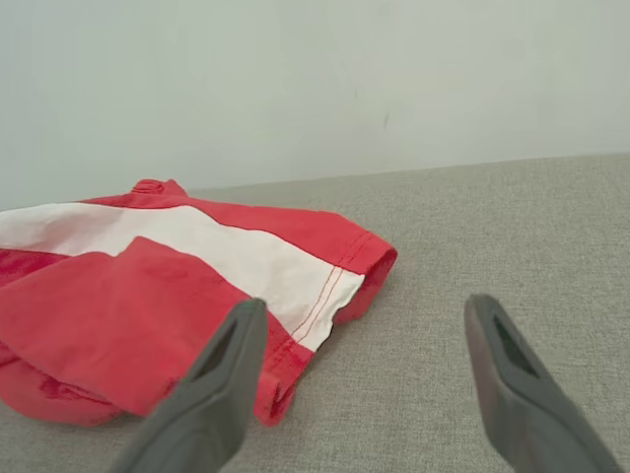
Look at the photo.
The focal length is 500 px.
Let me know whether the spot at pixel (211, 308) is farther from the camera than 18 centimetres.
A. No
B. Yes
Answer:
B
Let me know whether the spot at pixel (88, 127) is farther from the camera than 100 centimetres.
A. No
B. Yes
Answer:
A
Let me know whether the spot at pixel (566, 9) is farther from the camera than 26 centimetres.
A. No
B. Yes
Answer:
B
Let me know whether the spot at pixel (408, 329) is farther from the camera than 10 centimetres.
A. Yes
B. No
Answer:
A
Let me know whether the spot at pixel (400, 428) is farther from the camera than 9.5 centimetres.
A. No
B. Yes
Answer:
B
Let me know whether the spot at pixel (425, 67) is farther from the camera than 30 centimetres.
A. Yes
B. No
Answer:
A
